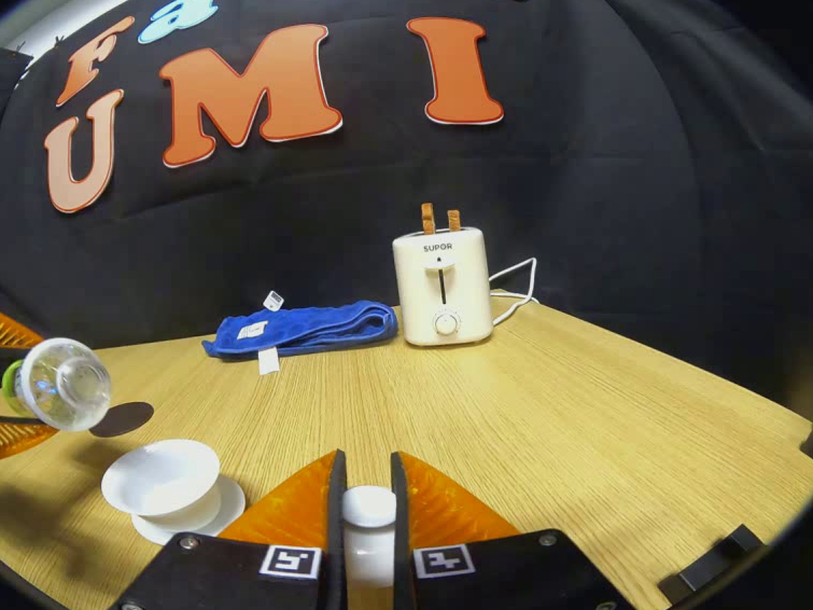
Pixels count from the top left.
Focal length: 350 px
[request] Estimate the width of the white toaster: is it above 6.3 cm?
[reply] Yes.
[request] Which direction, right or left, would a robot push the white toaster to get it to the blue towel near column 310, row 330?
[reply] left
